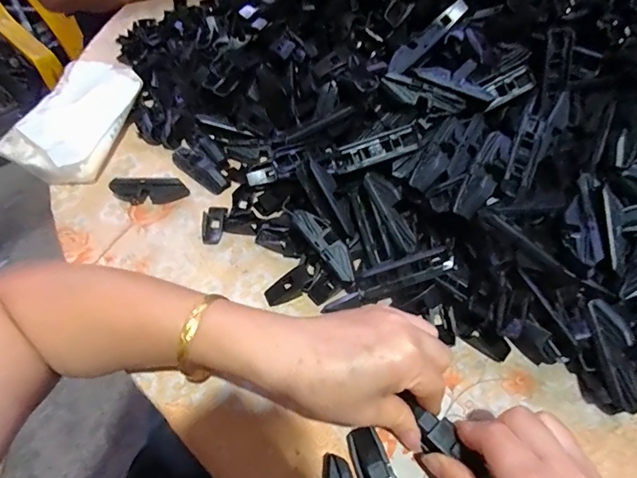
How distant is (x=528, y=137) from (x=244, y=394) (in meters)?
0.290

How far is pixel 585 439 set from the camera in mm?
277

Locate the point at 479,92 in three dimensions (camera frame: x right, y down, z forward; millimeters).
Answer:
(133, -121, 344)

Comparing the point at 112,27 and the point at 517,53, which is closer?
the point at 517,53

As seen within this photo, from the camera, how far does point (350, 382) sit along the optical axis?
23.0 cm

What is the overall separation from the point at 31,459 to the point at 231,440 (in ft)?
3.078

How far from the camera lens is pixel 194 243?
0.374 metres

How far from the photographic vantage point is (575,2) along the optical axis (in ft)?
1.141

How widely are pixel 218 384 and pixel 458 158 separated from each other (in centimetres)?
25.5

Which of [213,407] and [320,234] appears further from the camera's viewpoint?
[320,234]

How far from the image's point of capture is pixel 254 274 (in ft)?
1.169

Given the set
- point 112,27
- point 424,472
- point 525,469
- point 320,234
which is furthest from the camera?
point 112,27

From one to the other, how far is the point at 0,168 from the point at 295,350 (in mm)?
1663

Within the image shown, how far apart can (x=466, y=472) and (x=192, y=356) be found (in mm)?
174

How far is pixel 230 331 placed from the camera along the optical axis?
0.828 ft

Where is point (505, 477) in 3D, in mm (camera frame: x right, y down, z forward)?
(94, 119, 209)

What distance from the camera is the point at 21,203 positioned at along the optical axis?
145.8 centimetres

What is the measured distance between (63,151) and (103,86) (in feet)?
0.324

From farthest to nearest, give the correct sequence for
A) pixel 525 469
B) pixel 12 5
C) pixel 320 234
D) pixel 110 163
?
pixel 12 5, pixel 110 163, pixel 320 234, pixel 525 469

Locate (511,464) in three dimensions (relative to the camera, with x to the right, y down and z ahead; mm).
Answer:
(97, 113, 209)

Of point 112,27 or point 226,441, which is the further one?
point 112,27

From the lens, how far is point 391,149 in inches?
13.25

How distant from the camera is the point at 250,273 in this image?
357 millimetres
